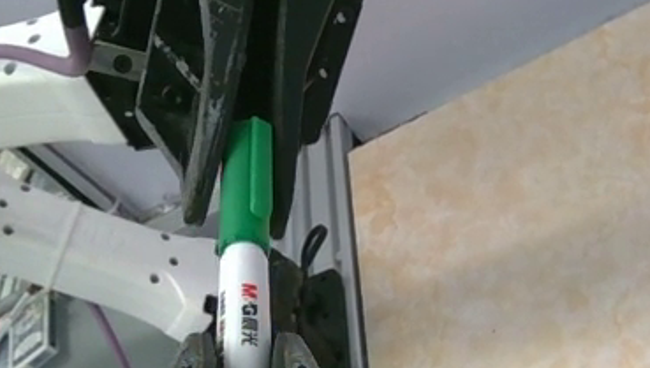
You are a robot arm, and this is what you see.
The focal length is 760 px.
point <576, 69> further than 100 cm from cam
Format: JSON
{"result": false}

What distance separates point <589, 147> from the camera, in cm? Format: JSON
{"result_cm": 63.0}

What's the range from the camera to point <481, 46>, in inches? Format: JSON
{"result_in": 30.9}

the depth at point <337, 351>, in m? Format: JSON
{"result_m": 0.631}

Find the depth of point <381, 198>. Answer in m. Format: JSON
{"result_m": 0.730}

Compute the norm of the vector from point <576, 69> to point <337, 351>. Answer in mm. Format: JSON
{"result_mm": 323}

